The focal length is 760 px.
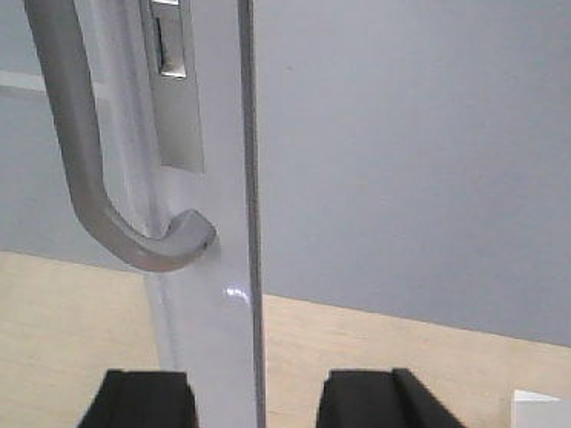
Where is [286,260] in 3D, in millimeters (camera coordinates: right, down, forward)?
(3, 92, 1496)

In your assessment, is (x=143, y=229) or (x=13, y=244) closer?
(x=143, y=229)

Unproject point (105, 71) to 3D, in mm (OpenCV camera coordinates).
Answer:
(-92, -73, 386)

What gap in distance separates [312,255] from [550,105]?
79.9cm

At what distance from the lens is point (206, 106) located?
39.3cm

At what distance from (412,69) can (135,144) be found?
1704 millimetres

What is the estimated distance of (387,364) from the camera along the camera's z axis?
1.30 m

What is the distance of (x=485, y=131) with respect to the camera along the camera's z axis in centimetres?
182.5

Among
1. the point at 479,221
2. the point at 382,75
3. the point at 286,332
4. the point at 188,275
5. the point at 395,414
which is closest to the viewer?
the point at 395,414

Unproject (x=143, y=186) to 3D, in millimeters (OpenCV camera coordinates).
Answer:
(-81, -16, 431)

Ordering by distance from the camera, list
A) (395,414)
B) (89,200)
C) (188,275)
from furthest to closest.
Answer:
(188,275) > (89,200) > (395,414)

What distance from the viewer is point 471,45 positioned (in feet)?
6.96

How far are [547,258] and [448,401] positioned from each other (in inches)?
16.66

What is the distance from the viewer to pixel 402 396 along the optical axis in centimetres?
16.1

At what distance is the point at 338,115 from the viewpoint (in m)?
1.87

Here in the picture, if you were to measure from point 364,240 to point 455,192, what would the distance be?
0.844 ft

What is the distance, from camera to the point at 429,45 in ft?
6.96

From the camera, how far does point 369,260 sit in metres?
1.50

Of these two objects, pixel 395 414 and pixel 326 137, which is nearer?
pixel 395 414

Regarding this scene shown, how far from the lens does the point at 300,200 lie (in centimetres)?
163.2

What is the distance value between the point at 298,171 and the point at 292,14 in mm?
741

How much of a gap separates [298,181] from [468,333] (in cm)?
52.3

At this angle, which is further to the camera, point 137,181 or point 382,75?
point 382,75
